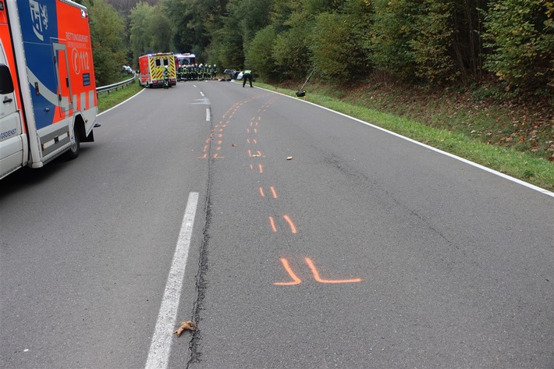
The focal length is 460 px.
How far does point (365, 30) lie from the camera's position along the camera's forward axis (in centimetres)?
2403

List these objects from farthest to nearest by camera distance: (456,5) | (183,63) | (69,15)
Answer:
(183,63) → (456,5) → (69,15)

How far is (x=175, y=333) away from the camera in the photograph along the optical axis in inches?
136

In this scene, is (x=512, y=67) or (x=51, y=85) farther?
(x=512, y=67)

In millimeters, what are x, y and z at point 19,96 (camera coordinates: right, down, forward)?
(-3984, -1366, 7141)

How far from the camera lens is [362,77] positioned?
90.0 feet

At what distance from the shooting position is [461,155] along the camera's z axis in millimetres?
9508

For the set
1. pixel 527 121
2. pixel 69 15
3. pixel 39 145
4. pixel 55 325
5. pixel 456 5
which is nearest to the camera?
pixel 55 325

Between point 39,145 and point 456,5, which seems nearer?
point 39,145

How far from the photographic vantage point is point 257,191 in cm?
711

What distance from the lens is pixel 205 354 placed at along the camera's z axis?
3205 mm

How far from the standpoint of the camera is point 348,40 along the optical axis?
2619 centimetres

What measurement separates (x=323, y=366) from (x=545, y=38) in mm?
11390

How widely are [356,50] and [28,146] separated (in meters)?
22.1

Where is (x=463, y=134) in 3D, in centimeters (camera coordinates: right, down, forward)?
(570, -152, 1406)

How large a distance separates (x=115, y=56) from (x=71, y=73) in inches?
1868

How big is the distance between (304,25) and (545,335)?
37.4 m

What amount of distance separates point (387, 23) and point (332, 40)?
24.5ft

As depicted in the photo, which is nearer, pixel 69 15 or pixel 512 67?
pixel 69 15

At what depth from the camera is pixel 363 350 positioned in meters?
3.23

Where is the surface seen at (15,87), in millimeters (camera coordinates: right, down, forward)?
(-3994, -1476, 7031)

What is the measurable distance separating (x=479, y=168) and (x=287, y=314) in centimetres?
602

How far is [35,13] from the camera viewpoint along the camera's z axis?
7.70 meters
